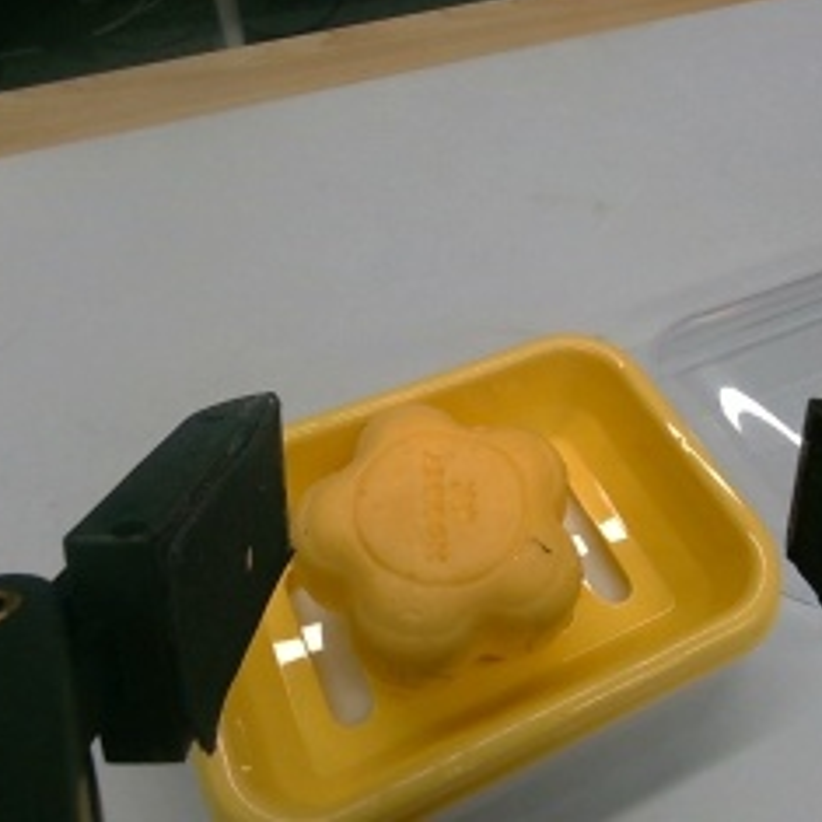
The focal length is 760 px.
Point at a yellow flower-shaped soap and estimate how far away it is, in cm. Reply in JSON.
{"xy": [435, 554], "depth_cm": 15.4}
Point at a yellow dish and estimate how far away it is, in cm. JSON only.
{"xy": [344, 746], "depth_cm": 16.7}
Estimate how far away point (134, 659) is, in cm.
6.6
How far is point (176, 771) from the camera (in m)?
0.17
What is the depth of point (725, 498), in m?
0.18
